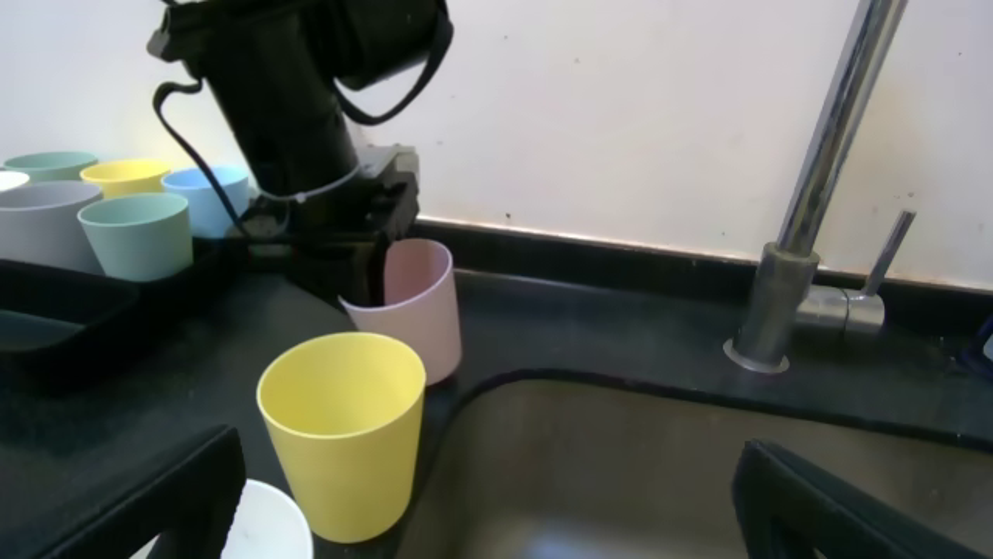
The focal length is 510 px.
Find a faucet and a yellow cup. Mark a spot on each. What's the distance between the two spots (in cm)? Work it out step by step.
Faucet: at (787, 302), depth ~ 35.1 cm
Yellow cup: at (339, 395), depth ~ 26.8 cm
Offset in the image plane ~ 28.9 cm
Depth offset = 35.1 - 26.8 = 8.3 cm
Distance = sqrt(offset in the image plane**2 + depth offset**2) = sqrt(28.9**2 + 8.3**2) = 30.1 cm
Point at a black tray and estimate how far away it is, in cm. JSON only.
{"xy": [64, 309], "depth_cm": 40.0}
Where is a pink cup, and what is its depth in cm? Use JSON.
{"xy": [415, 319], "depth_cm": 30.6}
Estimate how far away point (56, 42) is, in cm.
50.9
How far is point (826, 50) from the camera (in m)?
0.383
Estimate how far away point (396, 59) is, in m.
0.266
